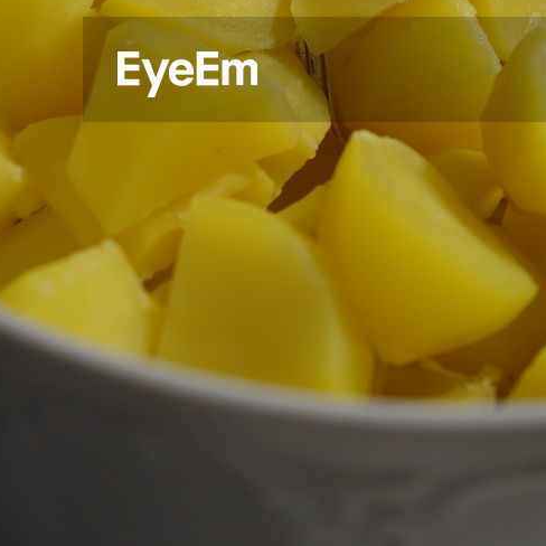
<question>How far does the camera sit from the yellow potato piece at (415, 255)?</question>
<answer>26.4 centimetres</answer>
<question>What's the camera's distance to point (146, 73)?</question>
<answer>30.0 centimetres</answer>
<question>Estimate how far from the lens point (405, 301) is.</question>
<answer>26.3 centimetres</answer>
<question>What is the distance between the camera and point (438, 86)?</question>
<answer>32.1 centimetres</answer>
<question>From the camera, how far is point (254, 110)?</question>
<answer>29.4 centimetres</answer>
